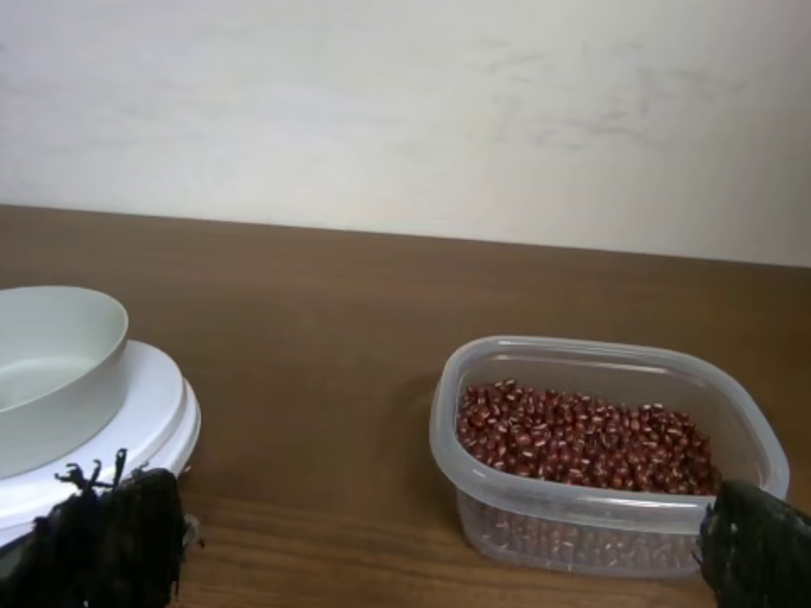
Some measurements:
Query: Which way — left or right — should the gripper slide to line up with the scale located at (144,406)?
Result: Left
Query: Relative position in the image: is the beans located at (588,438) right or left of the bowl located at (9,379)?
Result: Right
